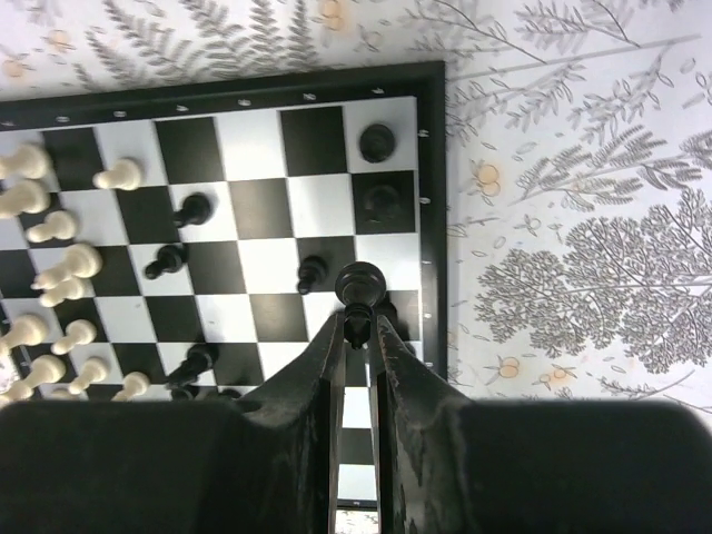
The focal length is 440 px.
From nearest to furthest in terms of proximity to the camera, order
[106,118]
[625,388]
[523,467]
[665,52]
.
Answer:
[523,467] → [665,52] → [106,118] → [625,388]

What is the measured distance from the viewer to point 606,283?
0.236 m

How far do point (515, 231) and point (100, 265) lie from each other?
23.1 cm

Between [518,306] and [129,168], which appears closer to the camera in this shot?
[129,168]

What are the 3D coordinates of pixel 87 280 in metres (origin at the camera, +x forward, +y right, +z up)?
(0.253, -0.160, -0.005)

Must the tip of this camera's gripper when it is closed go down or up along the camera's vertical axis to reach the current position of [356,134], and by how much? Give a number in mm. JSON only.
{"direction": "up", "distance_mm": 84}

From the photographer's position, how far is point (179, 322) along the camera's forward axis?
25.7 centimetres

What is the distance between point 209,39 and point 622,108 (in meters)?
0.200

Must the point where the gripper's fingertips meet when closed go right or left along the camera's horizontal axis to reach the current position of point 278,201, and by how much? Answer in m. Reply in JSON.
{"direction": "left", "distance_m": 0.040}

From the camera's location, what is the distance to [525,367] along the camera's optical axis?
0.262 m

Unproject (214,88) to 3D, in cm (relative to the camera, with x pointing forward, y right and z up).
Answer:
(20.5, -6.9, 8.7)

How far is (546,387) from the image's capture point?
266mm

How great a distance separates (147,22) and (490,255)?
0.210 meters

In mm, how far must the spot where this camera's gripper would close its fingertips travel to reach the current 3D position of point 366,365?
109

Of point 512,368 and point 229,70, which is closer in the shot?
point 229,70

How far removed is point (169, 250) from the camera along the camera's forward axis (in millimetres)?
233

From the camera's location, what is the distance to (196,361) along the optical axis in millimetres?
252

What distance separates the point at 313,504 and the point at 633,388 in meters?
0.245

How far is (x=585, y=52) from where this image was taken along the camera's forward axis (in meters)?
0.195

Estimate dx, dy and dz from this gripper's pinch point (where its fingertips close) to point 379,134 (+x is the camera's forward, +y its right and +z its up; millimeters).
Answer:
(47, 11, 81)

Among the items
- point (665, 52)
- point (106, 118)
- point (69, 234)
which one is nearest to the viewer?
point (665, 52)

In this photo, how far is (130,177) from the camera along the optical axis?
0.217 metres

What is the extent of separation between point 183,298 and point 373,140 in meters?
0.142

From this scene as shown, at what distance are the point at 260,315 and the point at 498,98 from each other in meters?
0.169

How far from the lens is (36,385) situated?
266 millimetres

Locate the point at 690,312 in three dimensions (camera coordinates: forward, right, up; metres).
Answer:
(0.237, 0.182, -0.022)

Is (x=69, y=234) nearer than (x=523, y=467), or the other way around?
(x=523, y=467)
